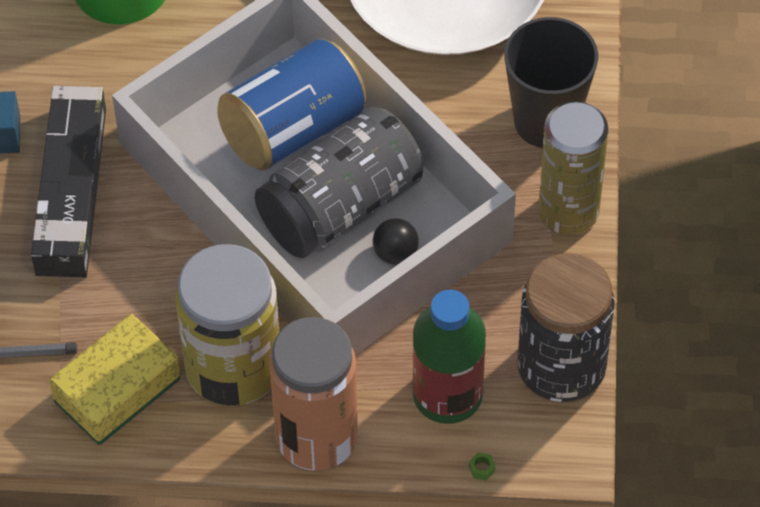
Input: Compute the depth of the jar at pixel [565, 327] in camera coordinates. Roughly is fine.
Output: The distance from the camera to the jar at pixel [565, 327] is 221 cm.
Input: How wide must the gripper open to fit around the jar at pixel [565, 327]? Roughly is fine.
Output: To grasp the jar at pixel [565, 327], the gripper must open about 7 cm.
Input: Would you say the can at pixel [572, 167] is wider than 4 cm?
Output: Yes
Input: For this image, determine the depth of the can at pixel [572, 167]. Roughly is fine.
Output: The depth of the can at pixel [572, 167] is 230 cm.
